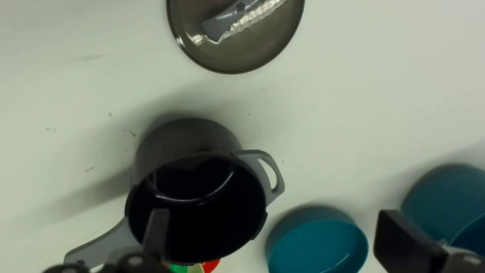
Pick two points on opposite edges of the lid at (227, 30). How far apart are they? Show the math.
Real span ≈ 10.7 cm
Opposite edges: (171, 30), (296, 30)
Span in pixels = 296 - 171 = 125 px
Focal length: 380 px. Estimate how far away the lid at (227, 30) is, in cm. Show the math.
Depth = focal length × real span / span in pixels = 380 × 10.7 / 125 = 32.5 cm
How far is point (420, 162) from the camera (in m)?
0.413
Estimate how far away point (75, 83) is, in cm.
33.5
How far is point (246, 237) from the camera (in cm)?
33.4
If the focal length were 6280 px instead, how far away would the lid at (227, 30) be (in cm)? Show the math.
Depth = focal length × real span / span in pixels = 6280 × 10.7 / 125 = 537.6 cm
